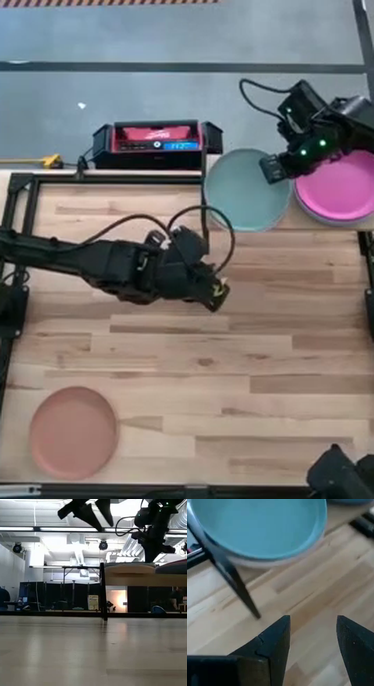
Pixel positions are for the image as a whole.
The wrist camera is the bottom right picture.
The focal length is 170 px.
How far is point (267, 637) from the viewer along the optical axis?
7.5 cm

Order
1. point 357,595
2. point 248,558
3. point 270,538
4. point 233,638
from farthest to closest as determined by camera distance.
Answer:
point 357,595 → point 233,638 → point 270,538 → point 248,558

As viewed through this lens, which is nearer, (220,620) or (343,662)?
(343,662)

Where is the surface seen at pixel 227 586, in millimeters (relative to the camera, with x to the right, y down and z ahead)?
(-119, -13, 399)

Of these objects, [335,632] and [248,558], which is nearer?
[248,558]

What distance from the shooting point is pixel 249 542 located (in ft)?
0.811

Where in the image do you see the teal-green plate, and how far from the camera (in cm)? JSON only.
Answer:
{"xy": [257, 525], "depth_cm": 25.9}

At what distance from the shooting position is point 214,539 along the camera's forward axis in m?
0.223

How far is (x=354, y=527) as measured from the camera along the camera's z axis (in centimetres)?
50.5

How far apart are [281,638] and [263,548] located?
0.615 feet

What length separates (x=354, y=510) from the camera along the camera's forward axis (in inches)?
12.26

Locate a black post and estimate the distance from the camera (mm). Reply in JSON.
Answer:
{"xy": [232, 577], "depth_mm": 207}

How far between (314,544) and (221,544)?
0.394ft

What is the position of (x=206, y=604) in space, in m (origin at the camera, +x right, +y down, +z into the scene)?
(-0.155, 0.026, 0.377)

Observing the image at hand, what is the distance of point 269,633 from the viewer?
79 mm

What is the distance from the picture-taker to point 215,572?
418mm

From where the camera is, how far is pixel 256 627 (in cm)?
35.0

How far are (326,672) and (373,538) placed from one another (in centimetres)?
40.6

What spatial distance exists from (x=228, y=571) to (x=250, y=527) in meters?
0.095
